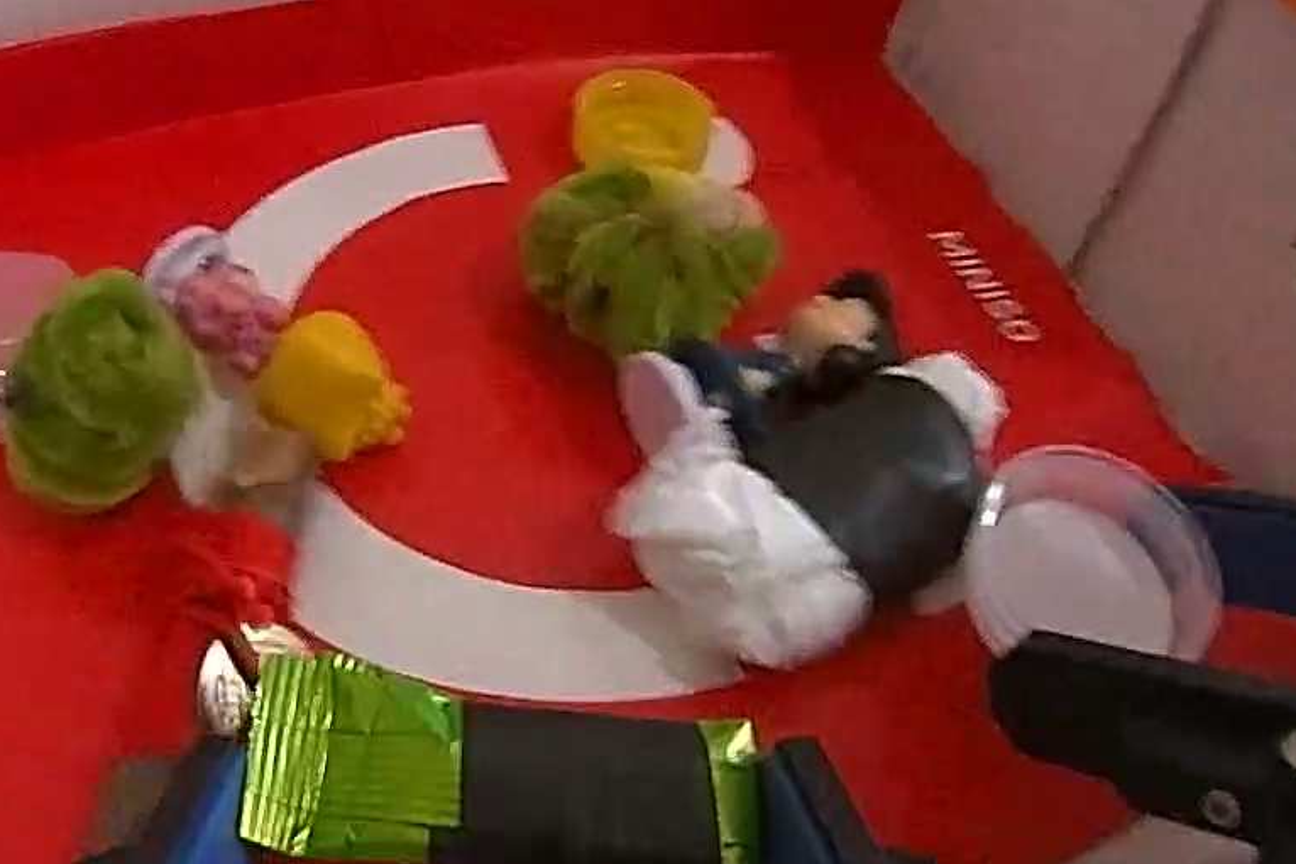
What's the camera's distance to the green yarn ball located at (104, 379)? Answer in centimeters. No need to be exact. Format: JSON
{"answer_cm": 14}
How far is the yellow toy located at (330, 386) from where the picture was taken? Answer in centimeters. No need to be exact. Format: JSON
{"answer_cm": 16}
